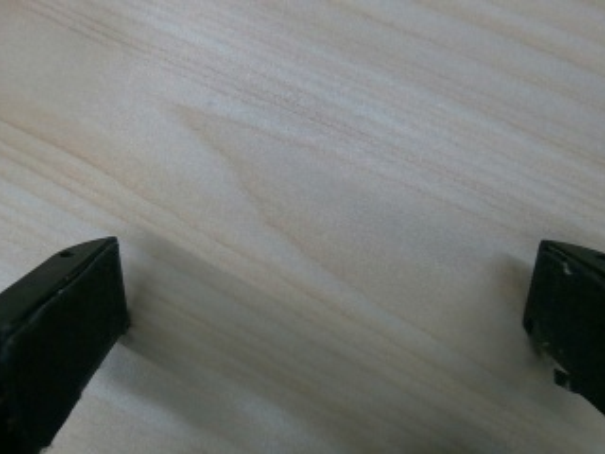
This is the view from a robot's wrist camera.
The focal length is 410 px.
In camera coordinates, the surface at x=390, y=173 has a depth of 4.0 in.
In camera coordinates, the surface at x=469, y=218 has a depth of 4.0 in.
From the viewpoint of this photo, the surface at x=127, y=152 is 4.0 in away.
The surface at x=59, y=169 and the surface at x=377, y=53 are 3.3 in apart.
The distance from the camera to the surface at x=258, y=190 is 4.0 in.
